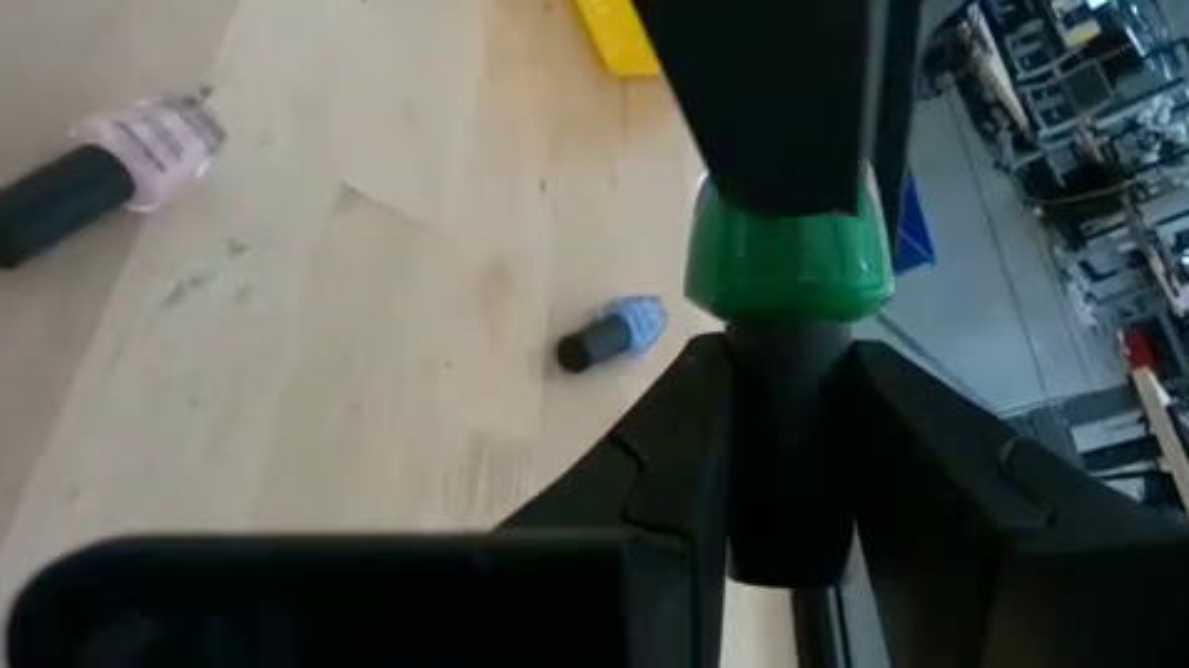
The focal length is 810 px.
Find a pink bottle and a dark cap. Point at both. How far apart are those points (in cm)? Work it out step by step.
Pink bottle: at (153, 140), depth ~ 19.5 cm
Dark cap: at (76, 190), depth ~ 18.0 cm
Gap in the image plane ~ 1.5 cm
Depth gap = 19.5 - 18.0 = 1.5 cm
Distance = sqrt(gap in the image plane**2 + depth gap**2) = sqrt(1.5**2 + 1.5**2) = 2.1 cm
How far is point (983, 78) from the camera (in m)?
2.743
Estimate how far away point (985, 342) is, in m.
4.067
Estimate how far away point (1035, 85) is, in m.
5.142
